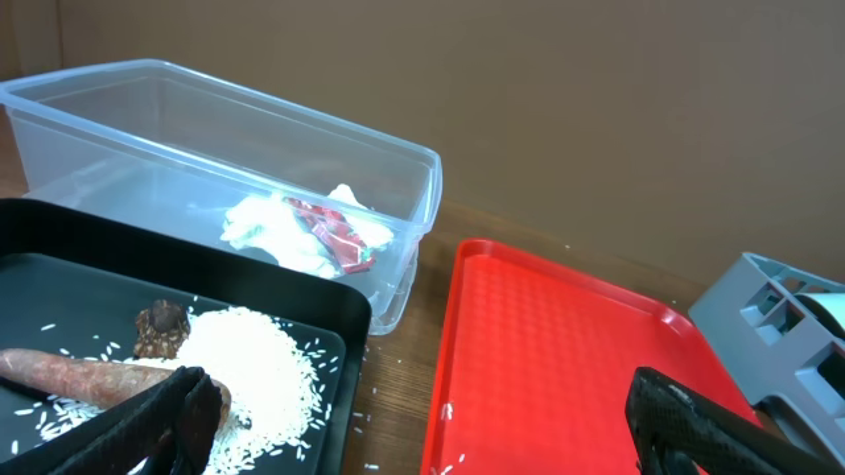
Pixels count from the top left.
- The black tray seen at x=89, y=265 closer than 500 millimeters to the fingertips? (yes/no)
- yes
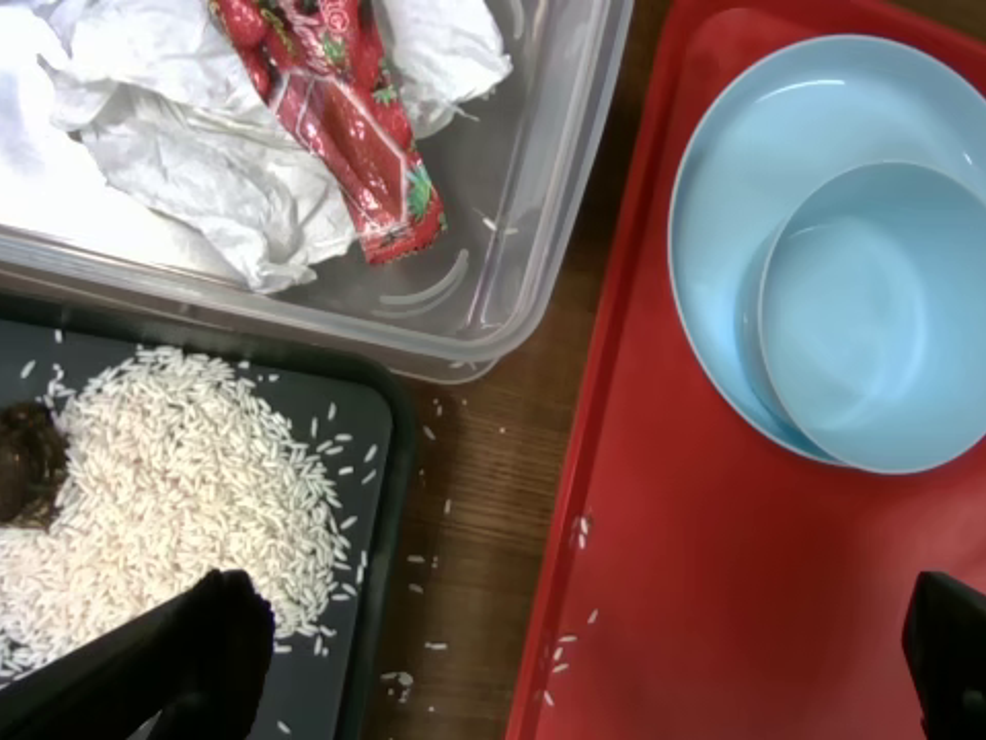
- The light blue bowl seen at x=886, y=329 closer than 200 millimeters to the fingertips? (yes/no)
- no
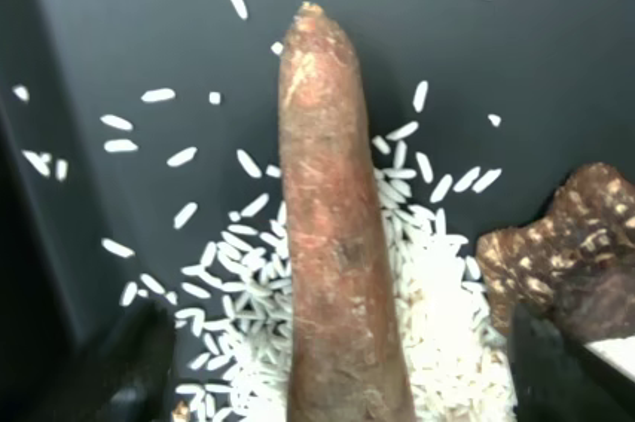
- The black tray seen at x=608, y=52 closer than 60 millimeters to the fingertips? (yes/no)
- no
